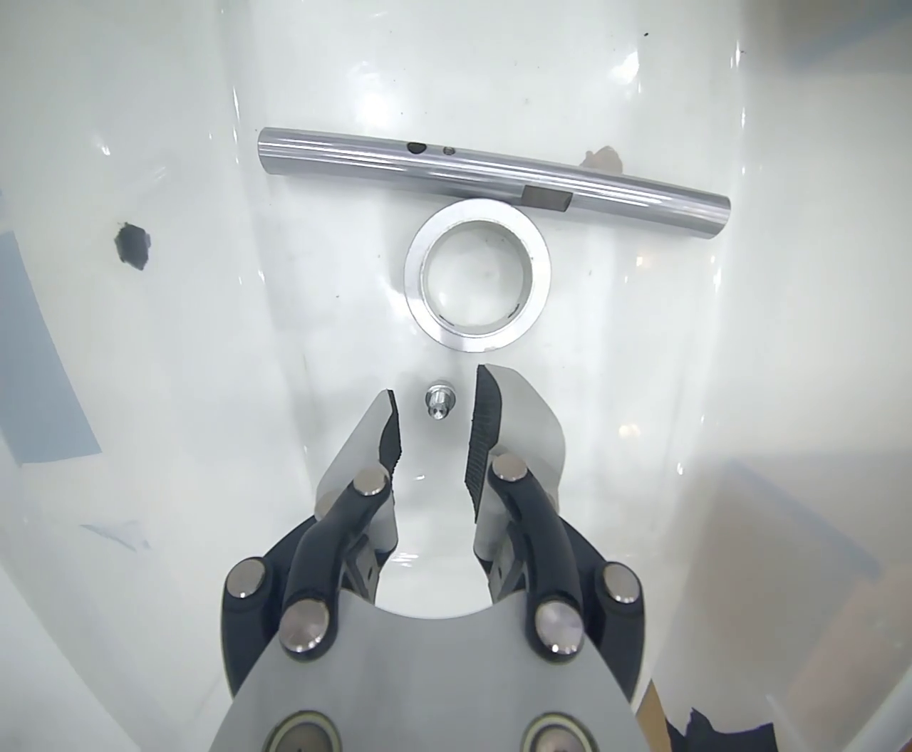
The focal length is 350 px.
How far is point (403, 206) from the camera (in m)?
0.127
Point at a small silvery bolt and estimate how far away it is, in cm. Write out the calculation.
Position in the image: (442, 395)
Opposite edges: (440, 381), (440, 419)
Size in pixels = 419 - 381 = 38 px
Real size ~ 1.7 cm
Depth = focal length * real size / size in pixels = 350 * 1.7 / 38 = 15.7 cm
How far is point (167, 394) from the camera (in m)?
0.154
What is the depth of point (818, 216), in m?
0.124
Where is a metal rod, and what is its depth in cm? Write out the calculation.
Position in the image: (447, 171)
Opposite edges: (258, 145), (729, 213)
Size in pixels = sqrt((729 - 258)**2 + (213 - 145)**2) = 476 px
Real size ~ 16.6 cm
Depth = focal length * real size / size in pixels = 350 * 16.6 / 476 = 12.2 cm
